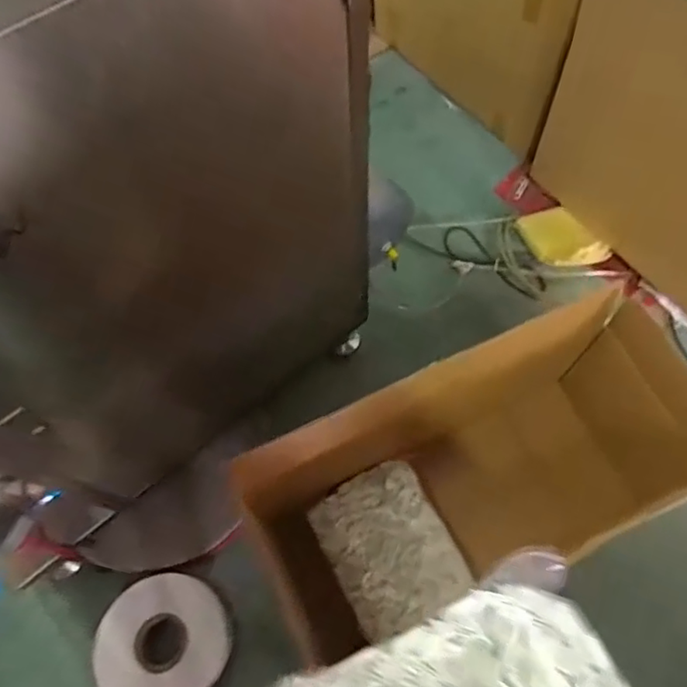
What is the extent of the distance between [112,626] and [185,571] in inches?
5.69

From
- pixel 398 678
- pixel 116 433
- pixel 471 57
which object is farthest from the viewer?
pixel 471 57

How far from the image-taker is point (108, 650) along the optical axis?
1.09 m

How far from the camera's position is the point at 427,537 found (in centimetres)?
111.7

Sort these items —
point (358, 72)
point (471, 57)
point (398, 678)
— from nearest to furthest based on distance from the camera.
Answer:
point (398, 678)
point (358, 72)
point (471, 57)

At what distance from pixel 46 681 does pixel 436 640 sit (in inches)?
41.15

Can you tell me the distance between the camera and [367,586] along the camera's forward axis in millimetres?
1083

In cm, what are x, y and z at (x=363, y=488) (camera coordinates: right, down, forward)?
(4.4, 28.7, 117.2)

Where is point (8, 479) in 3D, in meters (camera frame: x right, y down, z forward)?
(-0.563, 0.230, 1.055)

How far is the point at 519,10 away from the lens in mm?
1264

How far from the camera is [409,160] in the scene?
1.63m

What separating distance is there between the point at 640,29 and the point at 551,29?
0.860 feet

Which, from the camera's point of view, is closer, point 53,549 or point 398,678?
point 398,678

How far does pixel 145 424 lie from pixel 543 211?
102.9 centimetres

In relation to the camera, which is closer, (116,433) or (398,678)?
(398,678)

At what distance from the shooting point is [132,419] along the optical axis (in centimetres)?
105.1

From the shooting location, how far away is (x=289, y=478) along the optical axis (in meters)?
0.93

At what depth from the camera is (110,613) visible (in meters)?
1.11

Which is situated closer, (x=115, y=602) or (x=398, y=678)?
(x=398, y=678)

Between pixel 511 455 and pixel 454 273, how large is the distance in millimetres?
469

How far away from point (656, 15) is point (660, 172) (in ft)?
1.04

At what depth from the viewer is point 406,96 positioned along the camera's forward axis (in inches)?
62.87

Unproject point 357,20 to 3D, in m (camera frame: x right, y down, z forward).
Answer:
(0.016, -0.336, 0.606)
